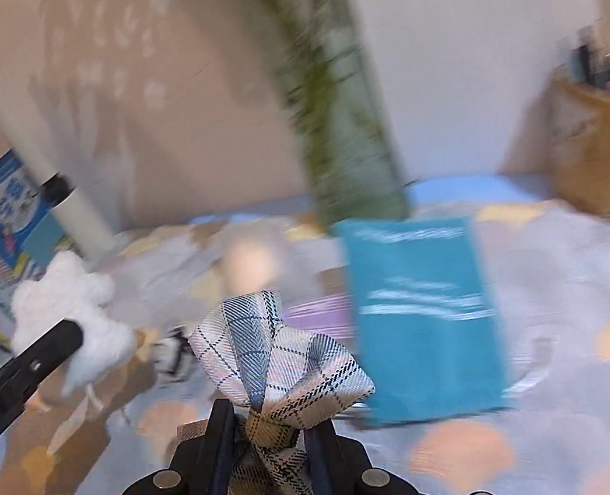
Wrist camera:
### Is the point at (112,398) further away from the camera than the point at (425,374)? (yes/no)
Yes.

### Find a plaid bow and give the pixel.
(277,371)

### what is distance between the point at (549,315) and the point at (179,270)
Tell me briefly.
It comes to 29.2 centimetres.

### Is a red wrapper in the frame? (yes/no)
No.

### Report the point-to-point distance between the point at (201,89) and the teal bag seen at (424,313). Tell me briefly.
30.6 centimetres

